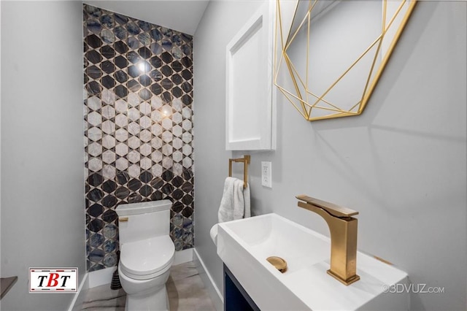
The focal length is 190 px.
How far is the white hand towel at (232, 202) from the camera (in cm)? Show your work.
Edges: (232, 177), (232, 220)
Real size ≈ 25.2 cm
Size in the image = 220 − 177 = 43 px
Depth = focal length × real size ÷ size in the image = 190 × 25.2 ÷ 43 = 111.3 cm
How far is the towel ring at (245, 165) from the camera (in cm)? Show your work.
Edges: (246, 154), (243, 188)
Real size ≈ 20.0 cm
Size in the image = √((246 − 243)² + (188 − 154)²) = 34 px
Depth = focal length × real size ÷ size in the image = 190 × 20.0 ÷ 34 = 111.8 cm
